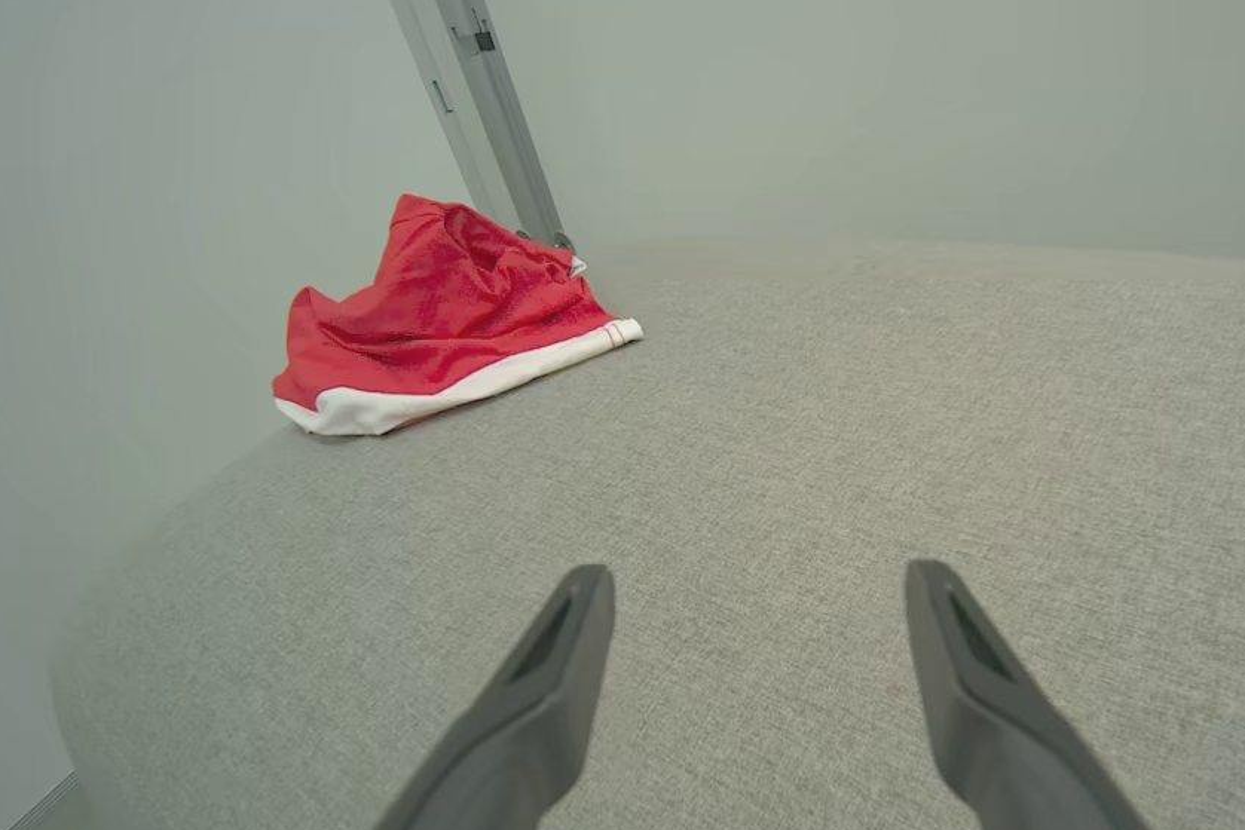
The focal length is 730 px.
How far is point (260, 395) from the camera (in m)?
0.750
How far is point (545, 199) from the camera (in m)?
1.032
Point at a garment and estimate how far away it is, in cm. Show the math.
Position in the image: (437, 315)
Opposite edges: (286, 359), (569, 249)
Apparent size = √((569 - 286)² + (359 - 249)²) = 304 px
True size ≈ 18.9 cm
Depth = focal length · true size / apparent size = 730 · 18.9 / 304 = 45.4 cm
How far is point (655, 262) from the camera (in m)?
0.520
